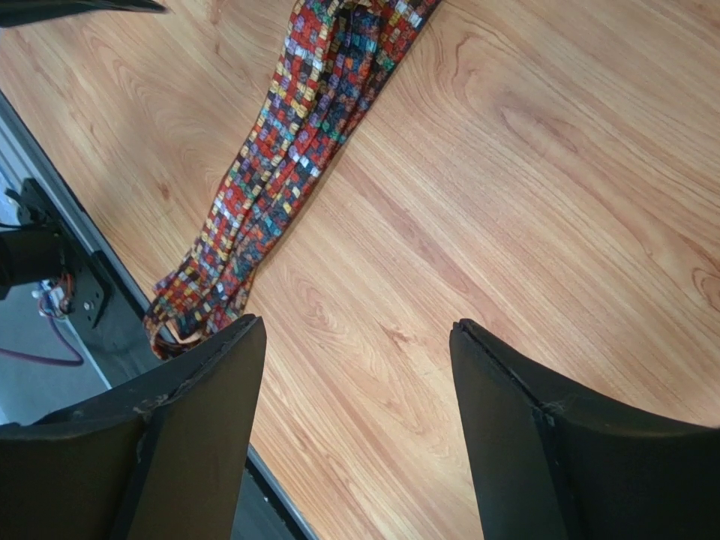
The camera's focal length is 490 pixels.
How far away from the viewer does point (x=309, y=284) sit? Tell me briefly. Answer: Roughly 370 mm.
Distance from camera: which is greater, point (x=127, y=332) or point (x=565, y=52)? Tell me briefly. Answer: I think point (x=127, y=332).
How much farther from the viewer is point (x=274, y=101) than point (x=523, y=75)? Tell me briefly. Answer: 80 mm behind.
